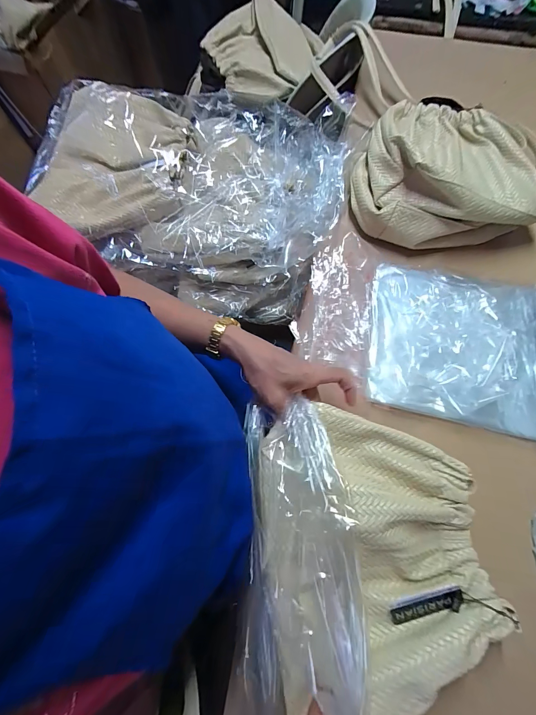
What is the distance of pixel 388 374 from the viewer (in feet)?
1.46

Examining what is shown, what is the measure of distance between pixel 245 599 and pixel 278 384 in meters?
0.22

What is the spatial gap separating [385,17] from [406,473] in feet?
4.01

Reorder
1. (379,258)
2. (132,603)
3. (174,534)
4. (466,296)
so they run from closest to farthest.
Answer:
(132,603) → (174,534) → (466,296) → (379,258)

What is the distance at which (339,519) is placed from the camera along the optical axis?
0.31 meters

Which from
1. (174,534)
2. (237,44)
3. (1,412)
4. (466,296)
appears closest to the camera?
(1,412)

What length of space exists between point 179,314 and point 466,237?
481mm

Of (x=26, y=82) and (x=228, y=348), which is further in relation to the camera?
(x=26, y=82)

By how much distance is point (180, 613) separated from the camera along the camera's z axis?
24.3cm

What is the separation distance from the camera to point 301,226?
521 mm

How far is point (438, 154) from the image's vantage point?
50.2 cm

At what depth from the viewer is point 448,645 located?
0.948 feet

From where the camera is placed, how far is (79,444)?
142 millimetres

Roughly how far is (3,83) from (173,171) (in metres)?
1.26

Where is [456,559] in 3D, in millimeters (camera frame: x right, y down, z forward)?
(201, 214, 333)

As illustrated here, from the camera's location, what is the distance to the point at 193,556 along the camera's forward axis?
0.790ft

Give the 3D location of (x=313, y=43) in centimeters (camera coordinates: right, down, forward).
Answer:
(13.0, -88.6, 85.9)

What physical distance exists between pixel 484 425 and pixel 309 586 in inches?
12.02

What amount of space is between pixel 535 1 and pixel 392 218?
0.99 meters

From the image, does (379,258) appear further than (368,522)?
Yes

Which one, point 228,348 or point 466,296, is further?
point 466,296

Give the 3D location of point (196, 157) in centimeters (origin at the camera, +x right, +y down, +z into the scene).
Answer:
(-11.9, -33.7, 52.4)

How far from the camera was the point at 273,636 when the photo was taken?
12.41 inches
